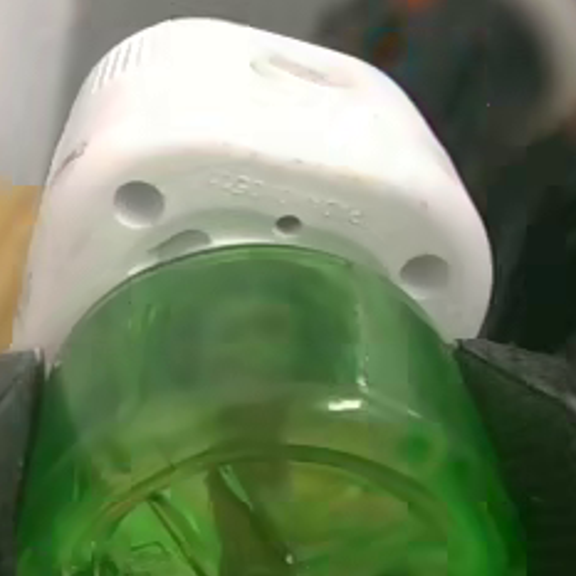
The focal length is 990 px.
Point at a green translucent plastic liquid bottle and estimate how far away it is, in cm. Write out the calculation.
Pixel: (273, 550)
Edge pixels: (25, 498), (505, 498)
Size in pixels = 505 − 25 = 480 px
Physical size ≈ 3.9 cm
Depth = focal length × physical size / size in pixels = 990 × 3.9 / 480 = 8.0 cm
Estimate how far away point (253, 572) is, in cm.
8.3
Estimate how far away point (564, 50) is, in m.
0.188
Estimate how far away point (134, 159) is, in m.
0.091
